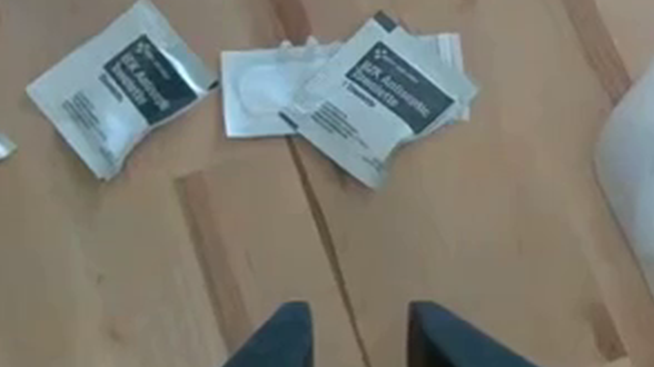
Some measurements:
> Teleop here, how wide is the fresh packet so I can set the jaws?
around 5.6 cm
